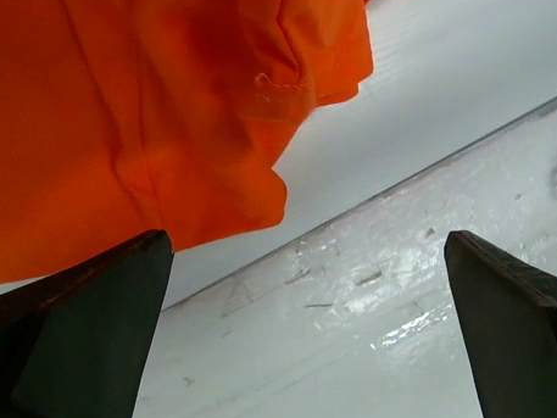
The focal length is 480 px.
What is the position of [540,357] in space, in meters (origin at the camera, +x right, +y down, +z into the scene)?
(0.048, 0.027, 0.084)

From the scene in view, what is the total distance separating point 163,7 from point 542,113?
24.1 centimetres

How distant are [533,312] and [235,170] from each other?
0.466 feet

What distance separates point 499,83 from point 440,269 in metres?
0.13

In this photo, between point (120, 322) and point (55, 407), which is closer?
point (55, 407)

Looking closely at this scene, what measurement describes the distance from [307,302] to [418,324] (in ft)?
0.31

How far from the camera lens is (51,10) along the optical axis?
0.17 metres

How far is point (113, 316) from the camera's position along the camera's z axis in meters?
0.12

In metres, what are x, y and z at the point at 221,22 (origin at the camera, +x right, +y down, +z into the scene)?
(-0.022, -0.071, 0.181)

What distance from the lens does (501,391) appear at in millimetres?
104

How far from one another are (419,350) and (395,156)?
0.16m

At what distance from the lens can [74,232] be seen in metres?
0.22

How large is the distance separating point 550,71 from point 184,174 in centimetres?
22.9

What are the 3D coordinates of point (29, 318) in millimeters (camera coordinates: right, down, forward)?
(-42, 19, 86)

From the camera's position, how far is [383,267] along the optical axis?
0.30 meters

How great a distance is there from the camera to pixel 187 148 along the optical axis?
0.708 ft

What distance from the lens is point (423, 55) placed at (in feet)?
0.82

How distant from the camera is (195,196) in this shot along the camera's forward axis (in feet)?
0.76

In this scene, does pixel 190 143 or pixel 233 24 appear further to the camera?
pixel 190 143

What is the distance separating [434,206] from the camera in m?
0.29

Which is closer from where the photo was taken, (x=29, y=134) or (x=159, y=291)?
(x=159, y=291)

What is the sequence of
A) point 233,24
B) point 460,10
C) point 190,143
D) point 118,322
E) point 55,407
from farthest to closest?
1. point 460,10
2. point 190,143
3. point 233,24
4. point 118,322
5. point 55,407

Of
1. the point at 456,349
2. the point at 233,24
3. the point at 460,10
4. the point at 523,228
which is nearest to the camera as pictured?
the point at 233,24
